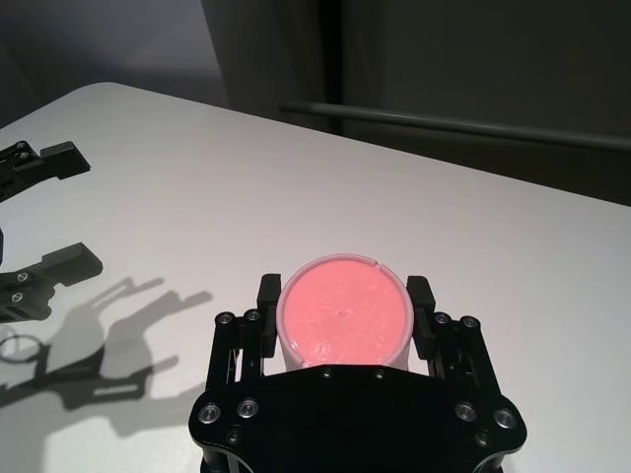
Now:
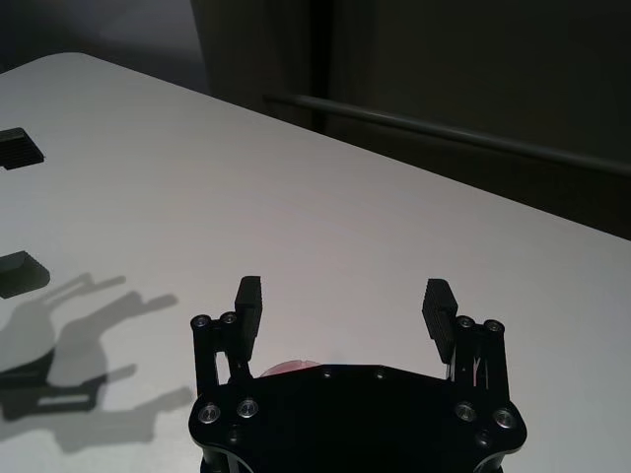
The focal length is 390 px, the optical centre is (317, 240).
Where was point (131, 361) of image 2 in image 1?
[174, 352]
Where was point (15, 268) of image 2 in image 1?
[74, 257]
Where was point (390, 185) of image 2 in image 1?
[407, 177]
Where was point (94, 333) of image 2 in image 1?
[138, 330]
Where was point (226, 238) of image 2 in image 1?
[253, 238]
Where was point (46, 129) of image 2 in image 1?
[84, 152]
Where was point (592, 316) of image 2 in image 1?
[618, 287]
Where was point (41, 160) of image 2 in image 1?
[88, 169]
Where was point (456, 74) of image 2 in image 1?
[468, 68]
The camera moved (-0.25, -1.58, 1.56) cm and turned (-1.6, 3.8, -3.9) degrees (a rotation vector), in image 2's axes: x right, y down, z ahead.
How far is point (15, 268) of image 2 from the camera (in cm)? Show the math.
Same point in image 1: (74, 257)
Lens distortion: small
Corrected for the turn = (74, 257) rotated by (1.6, -3.8, 3.9) degrees = (36, 228)
Disparity in y = 228 - 268 = -40 px
Pixels from centre = 228 - 240 = -12 px
Depth = (focal length * move down - pixels from centre * move ahead) / disparity = (390 * (-1.58) - (-12) * 1.56) / (-40) = (-616.2 - (-18.72)) / (-40) = -597.48 / (-40) = 14.9 cm
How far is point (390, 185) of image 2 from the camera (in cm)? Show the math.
Same point in image 1: (407, 177)
Lens distortion: small
Corrected for the turn = (407, 177) rotated by (1.6, -3.8, 3.9) degrees = (385, 172)
Disparity in y = 172 - 185 = -13 px
Pixels from centre = 172 - 240 = -68 px
Depth = (focal length * move down - pixels from centre * move ahead) / disparity = (390 * (-1.58) - (-68) * 1.56) / (-13) = (-616.2 - (-106.08)) / (-13) = -510.12 / (-13) = 39.2 cm
